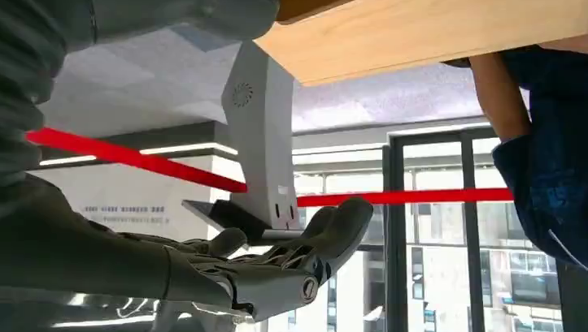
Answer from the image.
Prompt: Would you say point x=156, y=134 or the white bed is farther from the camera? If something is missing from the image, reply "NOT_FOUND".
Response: NOT_FOUND

Prompt: Depth-wise, point x=565, y=6 or the grey sensor stand: which comes first? If something is missing from the image, reply "NOT_FOUND".
Response: Point x=565, y=6

Prompt: is point x=263, y=174 more distant from the lens than point x=214, y=126
(Y/N)
Response: N

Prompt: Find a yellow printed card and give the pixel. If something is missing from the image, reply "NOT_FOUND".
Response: NOT_FOUND

